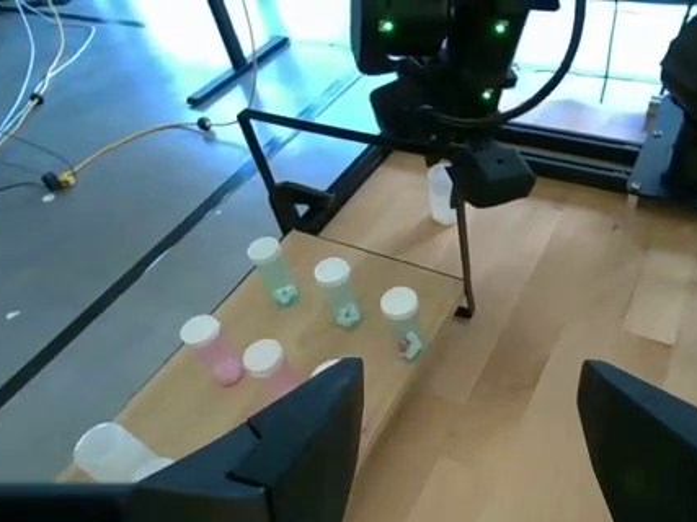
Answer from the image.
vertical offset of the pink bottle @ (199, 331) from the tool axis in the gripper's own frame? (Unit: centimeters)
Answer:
down: 9.7 cm
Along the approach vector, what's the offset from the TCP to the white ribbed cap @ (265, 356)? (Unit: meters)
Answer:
about 0.226 m
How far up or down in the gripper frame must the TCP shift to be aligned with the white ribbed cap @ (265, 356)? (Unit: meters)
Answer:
down: 0.104 m
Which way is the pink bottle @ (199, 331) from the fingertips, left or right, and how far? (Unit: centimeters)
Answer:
left: 17.3 cm
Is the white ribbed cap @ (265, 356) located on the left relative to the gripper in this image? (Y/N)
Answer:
Y
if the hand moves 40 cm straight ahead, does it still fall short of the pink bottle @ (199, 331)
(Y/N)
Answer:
N
